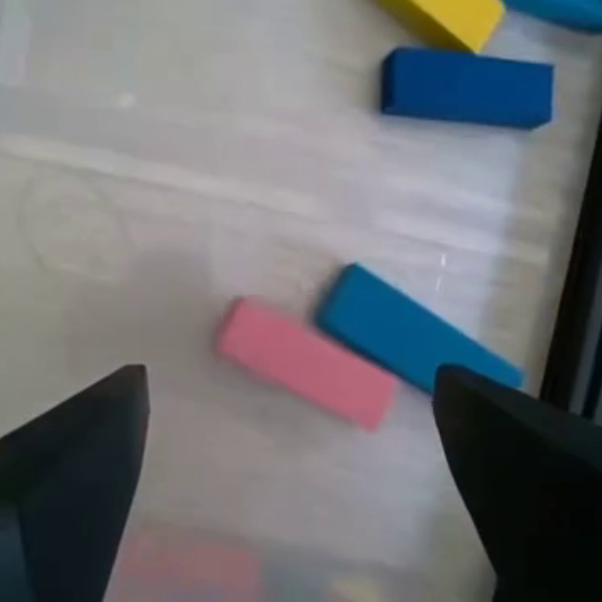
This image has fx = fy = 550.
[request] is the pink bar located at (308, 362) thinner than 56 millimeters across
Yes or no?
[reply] yes
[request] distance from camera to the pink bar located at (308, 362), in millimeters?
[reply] About 221 millimeters from the camera.
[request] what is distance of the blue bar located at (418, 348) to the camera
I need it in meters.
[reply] That's 0.225 meters.
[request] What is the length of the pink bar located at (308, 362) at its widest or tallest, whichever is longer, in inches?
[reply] Maybe 3.1 inches.
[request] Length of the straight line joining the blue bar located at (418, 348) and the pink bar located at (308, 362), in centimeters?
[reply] Estimated: 4.7 centimeters.
